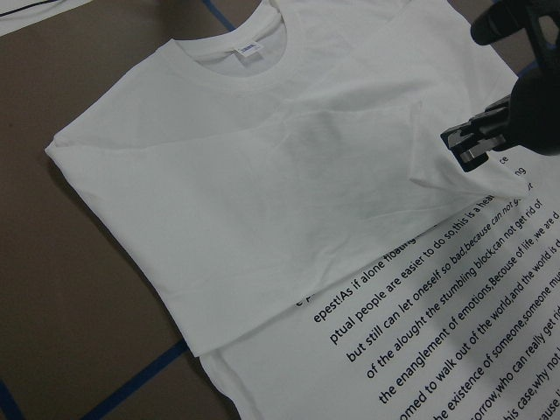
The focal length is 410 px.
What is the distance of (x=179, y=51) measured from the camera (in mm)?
485

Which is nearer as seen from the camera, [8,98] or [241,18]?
[8,98]

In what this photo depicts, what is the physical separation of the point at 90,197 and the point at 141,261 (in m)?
0.08

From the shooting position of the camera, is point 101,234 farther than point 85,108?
No

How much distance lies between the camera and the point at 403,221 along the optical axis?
431 millimetres

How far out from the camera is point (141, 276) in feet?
1.21

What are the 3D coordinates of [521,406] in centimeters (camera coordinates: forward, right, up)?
(37.2, 22.1, -17.9)

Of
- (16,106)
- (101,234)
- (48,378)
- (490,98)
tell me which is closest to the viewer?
(48,378)

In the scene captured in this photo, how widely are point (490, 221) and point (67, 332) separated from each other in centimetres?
43.4

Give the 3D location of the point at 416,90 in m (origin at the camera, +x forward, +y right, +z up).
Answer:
(0.520, 0.174, 0.156)

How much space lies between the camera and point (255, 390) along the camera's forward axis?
0.34 meters

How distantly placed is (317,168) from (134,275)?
21.4cm

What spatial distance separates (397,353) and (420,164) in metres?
0.21

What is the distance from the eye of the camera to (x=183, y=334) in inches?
13.79

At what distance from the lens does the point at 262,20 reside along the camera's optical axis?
53.0 centimetres

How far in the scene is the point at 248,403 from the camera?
337mm

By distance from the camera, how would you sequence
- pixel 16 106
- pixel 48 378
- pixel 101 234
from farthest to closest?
pixel 16 106, pixel 101 234, pixel 48 378

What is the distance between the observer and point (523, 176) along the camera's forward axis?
1.601ft

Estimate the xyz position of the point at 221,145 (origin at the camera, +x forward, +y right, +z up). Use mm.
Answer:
(441, -63, 72)

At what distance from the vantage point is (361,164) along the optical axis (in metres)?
0.46

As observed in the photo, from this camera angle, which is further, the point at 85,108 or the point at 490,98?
the point at 490,98

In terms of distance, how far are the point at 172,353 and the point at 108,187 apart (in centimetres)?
17.2

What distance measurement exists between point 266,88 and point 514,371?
0.39m
